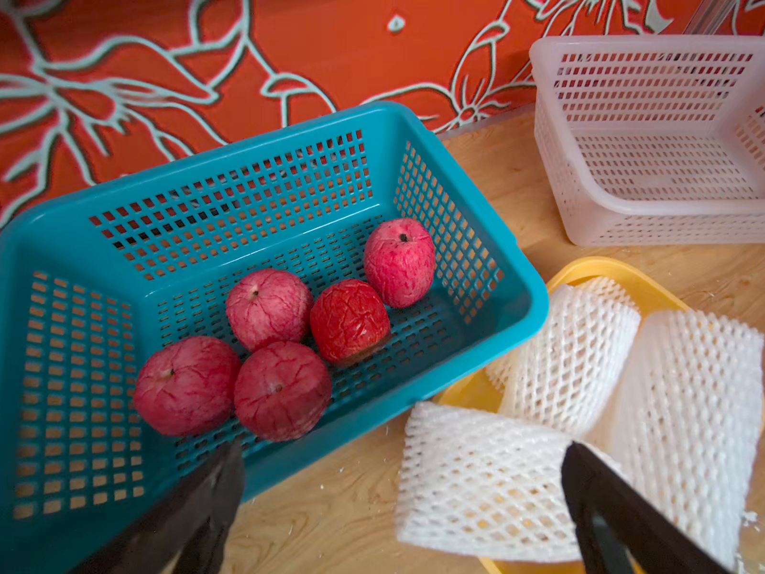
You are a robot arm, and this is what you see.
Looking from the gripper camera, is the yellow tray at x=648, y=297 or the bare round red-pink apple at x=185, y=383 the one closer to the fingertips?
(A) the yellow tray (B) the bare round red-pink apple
(B)
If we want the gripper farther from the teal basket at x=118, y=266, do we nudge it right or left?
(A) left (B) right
(B)
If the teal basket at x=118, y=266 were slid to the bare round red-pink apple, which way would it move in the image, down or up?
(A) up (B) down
(B)
